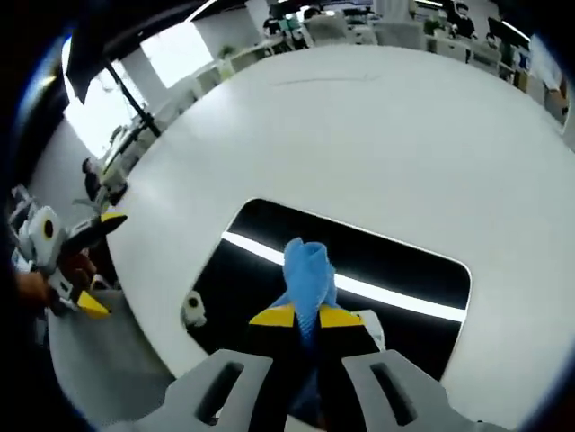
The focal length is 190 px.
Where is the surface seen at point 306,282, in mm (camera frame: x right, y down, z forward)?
(6, 35, 104)

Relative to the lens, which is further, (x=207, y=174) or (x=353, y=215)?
(x=207, y=174)

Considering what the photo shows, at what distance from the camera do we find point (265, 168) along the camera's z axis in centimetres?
23.2

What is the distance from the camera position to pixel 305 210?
18.3 centimetres

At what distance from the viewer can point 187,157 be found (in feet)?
1.094

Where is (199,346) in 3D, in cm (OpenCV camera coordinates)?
(-9.1, 11.8, 13.3)

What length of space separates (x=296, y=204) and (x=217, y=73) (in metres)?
5.012

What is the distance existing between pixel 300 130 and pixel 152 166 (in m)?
0.438

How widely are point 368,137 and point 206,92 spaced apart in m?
4.795

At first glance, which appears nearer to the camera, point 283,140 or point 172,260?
point 172,260

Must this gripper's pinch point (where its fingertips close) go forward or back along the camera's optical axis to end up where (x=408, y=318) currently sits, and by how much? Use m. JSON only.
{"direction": "back", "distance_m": 0.023}

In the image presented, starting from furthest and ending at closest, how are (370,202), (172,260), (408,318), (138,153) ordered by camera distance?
1. (138,153)
2. (172,260)
3. (370,202)
4. (408,318)

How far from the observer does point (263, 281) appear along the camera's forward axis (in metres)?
0.152

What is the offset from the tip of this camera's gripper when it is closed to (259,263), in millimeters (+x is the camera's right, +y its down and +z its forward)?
(-44, -18, 34)

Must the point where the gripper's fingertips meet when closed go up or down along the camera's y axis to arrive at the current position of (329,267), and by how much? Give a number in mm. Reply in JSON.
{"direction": "up", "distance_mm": 25}

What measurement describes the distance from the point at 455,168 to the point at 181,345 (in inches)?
14.16

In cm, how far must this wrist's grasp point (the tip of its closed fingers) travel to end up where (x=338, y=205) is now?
8.9

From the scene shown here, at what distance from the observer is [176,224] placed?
232 millimetres

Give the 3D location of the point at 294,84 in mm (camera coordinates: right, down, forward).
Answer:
(-5, -338, 385)

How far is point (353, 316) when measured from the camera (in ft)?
0.280

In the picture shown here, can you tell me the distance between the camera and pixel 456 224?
5.09 inches

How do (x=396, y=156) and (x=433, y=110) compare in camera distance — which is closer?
(x=396, y=156)

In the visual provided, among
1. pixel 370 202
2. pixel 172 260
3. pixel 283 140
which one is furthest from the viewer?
pixel 283 140

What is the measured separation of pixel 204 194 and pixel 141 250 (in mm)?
153

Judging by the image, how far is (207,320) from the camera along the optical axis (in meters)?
0.145

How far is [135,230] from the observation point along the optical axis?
10.65 inches

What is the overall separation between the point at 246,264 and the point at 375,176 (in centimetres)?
15.2
